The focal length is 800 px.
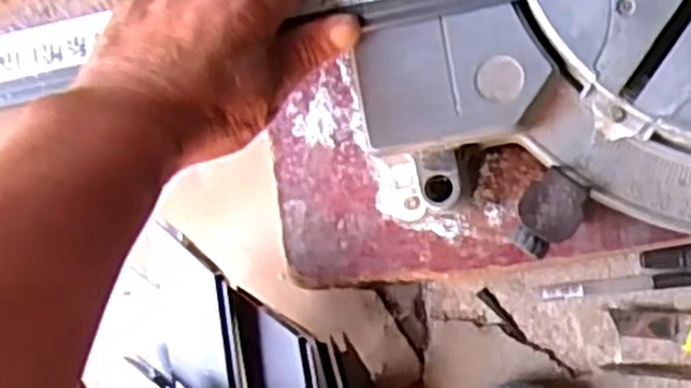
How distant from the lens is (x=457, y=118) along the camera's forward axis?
42.6 cm

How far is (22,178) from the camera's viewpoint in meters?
0.318

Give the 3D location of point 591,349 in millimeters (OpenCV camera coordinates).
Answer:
(159, 100, 507)

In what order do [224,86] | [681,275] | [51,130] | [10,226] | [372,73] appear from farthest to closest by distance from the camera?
[681,275], [372,73], [224,86], [51,130], [10,226]

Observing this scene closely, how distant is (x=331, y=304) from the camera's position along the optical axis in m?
0.537

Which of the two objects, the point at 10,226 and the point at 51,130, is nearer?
the point at 10,226

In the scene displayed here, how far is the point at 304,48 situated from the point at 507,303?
0.218 meters

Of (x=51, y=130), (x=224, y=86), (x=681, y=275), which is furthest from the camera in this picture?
(x=681, y=275)

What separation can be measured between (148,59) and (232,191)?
0.192m

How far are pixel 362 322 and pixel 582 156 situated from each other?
19.2cm

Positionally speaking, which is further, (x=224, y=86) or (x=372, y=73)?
(x=372, y=73)

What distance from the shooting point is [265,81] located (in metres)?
0.404

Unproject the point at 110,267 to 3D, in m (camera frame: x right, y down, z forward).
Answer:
(-0.090, 0.028, 0.327)

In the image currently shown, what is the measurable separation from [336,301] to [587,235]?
16.9 centimetres

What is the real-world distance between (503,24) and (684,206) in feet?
0.456

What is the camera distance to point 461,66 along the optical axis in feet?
1.396

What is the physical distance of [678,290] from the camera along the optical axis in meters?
0.496

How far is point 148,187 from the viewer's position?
347 millimetres

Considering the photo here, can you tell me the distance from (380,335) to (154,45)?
25.1 cm

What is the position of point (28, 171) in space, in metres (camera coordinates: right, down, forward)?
(-0.119, -0.009, 0.321)

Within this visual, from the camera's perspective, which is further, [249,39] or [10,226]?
[249,39]

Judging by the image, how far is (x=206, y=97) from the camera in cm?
37.8

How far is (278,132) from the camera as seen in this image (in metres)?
0.524
